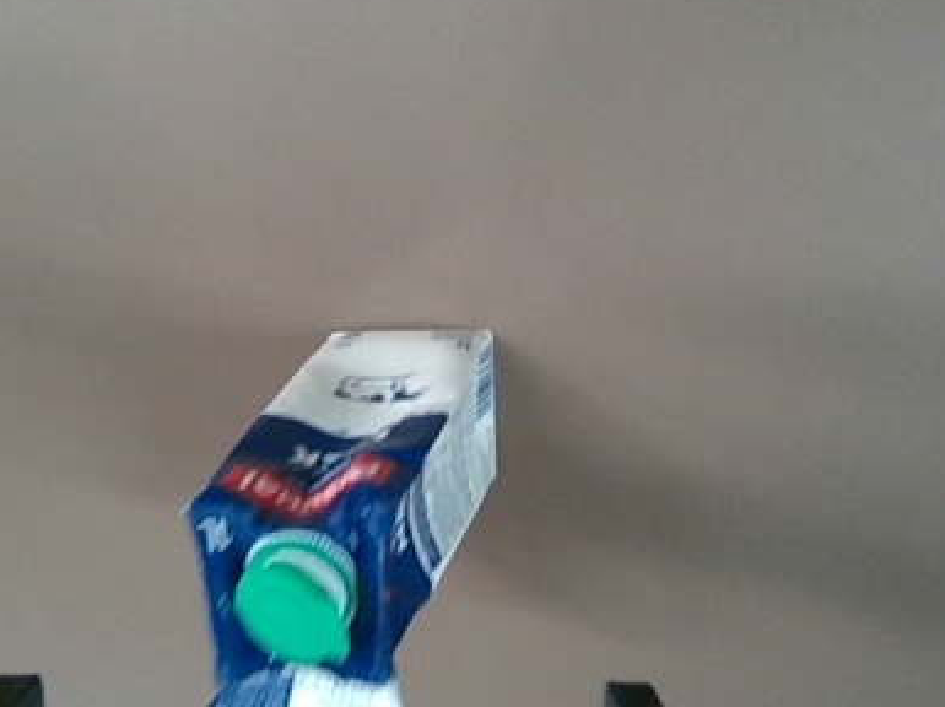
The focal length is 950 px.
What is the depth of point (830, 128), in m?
0.37
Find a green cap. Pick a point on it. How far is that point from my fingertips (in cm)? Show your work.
Where the fingertips would meet: at (333, 705), depth: about 16.4 cm
Green cap: at (295, 600), depth: about 24.8 cm
Forward = object depth - fingertip depth = 24.8 - 16.4 = 8.4 cm
Right of the fingertips: about -1.5 cm
Down from the fingertips: about 0.3 cm
Distance = sqrt(forward^2 + right^2 + down^2) = sqrt(8.4^2 + (-1.5)^2 + 0.3^2) = 8.5 cm
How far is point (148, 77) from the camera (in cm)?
42.4
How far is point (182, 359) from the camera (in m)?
0.46
